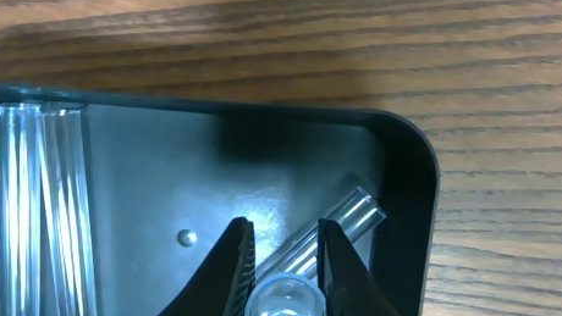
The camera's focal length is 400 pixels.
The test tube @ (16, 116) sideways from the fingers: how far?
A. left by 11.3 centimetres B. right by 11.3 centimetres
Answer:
A.
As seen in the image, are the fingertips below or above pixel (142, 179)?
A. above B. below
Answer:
B.
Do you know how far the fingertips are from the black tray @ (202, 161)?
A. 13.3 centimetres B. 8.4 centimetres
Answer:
B.
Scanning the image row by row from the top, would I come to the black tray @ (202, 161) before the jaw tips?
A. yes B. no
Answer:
A.
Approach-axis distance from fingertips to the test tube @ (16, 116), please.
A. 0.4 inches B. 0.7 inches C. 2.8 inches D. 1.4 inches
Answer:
C.
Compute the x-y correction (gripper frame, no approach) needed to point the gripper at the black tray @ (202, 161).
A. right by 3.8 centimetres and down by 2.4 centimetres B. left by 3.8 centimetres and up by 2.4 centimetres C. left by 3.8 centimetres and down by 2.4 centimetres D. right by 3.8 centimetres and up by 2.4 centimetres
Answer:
C.
